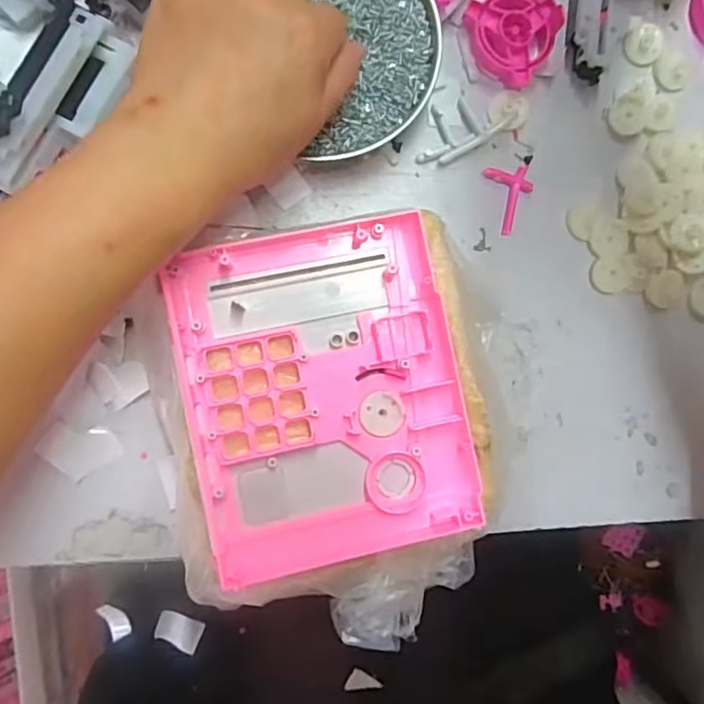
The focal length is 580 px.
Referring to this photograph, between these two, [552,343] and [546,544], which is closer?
[552,343]

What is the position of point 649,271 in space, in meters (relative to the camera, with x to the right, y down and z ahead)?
(0.180, -0.049, 0.344)

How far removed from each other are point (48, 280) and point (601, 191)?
0.30 m

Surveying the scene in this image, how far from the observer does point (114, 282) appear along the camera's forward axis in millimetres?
227

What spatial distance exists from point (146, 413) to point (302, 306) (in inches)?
4.13

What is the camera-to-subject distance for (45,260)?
0.22 metres

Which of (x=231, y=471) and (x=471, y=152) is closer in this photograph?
(x=231, y=471)

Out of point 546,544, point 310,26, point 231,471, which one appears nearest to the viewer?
point 310,26

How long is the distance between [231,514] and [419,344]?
0.417 ft

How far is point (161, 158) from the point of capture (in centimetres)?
23.1

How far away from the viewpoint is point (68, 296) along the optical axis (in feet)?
0.72

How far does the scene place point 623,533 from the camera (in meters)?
0.88

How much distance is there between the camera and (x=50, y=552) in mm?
320

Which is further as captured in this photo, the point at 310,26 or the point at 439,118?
the point at 439,118

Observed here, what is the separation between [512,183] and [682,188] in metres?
0.10

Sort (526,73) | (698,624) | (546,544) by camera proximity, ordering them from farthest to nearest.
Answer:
(698,624)
(546,544)
(526,73)

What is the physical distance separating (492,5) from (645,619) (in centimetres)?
97.2

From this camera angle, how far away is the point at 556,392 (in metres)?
0.34

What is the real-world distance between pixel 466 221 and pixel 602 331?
0.346 feet

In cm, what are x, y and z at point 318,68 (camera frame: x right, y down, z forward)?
(-1.5, -12.6, 25.4)

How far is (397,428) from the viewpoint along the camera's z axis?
0.998ft

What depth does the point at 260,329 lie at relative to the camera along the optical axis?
11.71 inches

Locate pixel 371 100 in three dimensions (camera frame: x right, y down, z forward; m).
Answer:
(0.011, -0.142, 0.323)
